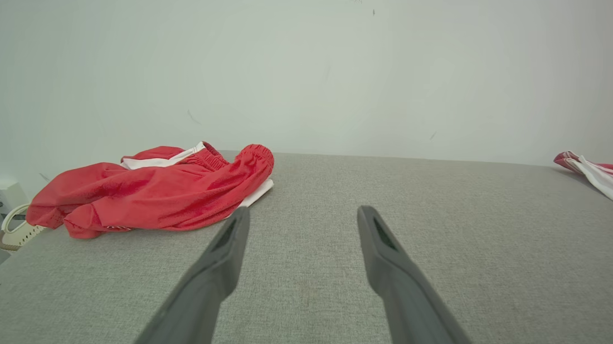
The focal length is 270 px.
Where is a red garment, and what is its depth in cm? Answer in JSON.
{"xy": [102, 197], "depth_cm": 30.3}
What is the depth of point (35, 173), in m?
0.690
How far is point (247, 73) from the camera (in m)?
0.565
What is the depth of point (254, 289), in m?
0.222
